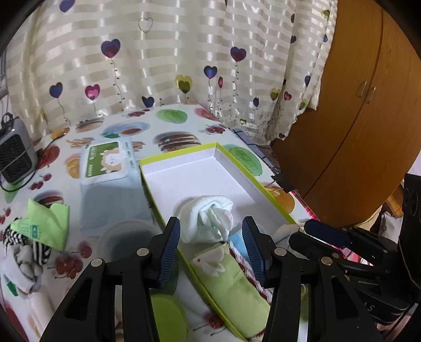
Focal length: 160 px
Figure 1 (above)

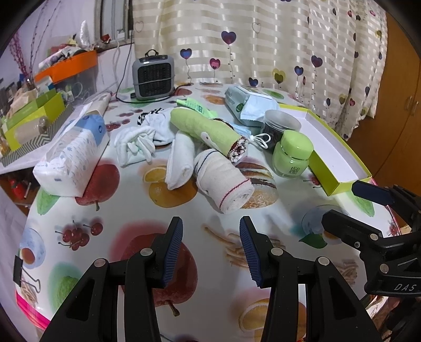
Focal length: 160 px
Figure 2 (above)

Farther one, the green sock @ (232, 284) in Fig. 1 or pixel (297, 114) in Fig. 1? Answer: pixel (297, 114) in Fig. 1
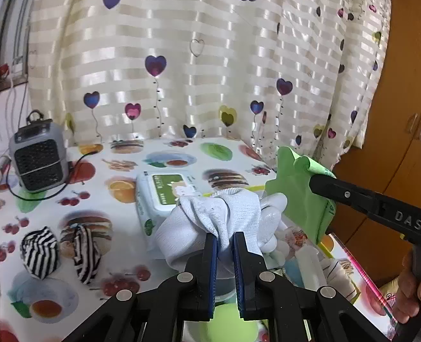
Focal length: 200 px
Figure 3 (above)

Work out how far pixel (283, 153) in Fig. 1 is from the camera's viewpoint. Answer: 96.3 cm
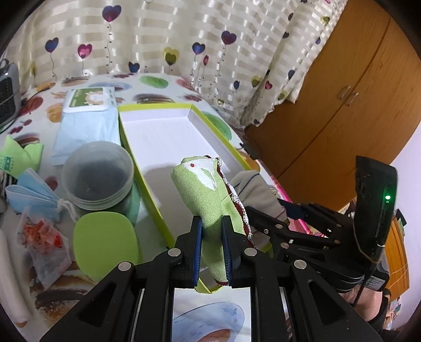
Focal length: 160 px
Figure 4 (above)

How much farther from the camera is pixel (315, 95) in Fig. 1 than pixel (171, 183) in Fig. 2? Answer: 45.7 cm
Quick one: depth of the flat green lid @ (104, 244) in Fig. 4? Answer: 8.3 cm
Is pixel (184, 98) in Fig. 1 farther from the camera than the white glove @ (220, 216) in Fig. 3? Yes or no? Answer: yes
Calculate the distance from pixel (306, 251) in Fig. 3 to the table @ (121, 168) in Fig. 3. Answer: 39.1 cm
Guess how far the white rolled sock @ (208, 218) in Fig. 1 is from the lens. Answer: 17.2 cm
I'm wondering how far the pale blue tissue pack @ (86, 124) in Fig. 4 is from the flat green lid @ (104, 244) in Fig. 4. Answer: 13.9 cm
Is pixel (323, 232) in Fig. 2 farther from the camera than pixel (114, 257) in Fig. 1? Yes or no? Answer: yes
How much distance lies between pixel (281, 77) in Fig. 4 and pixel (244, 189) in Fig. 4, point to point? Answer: 78.2 cm
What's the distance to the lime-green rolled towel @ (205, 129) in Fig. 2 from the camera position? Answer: 19.2 cm
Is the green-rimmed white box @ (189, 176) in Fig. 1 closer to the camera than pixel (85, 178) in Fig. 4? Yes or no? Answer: no
